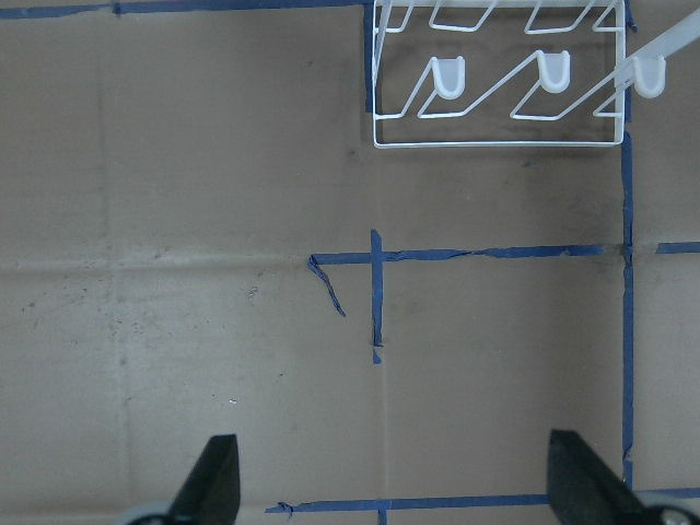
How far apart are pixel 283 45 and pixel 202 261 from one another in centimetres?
21.7

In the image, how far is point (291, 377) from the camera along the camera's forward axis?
1.609 ft

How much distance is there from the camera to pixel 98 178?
0.480 metres

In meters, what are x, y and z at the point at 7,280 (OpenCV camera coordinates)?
(-0.330, 0.017, 0.485)

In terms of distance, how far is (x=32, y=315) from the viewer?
0.487 meters

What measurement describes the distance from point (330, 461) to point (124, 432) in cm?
20.2

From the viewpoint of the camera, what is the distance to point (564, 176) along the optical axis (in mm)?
481

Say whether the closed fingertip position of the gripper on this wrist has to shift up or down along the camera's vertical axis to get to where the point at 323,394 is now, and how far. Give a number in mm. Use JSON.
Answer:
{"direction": "down", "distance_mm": 70}

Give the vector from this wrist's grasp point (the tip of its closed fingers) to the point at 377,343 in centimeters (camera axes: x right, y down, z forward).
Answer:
(1.3, 2.1, 32.8)

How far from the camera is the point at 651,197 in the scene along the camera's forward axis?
481mm

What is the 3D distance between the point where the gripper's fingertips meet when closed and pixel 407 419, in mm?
348

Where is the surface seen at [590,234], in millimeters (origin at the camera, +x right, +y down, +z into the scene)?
(226, -26, 484)

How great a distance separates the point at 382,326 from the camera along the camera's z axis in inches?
19.20

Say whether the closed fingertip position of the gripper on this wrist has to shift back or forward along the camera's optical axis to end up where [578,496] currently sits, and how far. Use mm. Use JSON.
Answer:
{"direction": "back", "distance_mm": 34}

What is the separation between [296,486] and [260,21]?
0.444m

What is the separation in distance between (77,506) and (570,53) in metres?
0.645

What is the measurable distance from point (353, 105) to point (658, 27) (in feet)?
0.970

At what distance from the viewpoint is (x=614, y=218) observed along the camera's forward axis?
0.483m

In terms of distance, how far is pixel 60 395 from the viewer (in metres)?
0.491

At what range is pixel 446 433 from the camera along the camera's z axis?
19.41 inches

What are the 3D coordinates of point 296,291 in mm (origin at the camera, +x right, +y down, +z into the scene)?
(-53, 28, 486)

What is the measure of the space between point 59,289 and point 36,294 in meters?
0.023
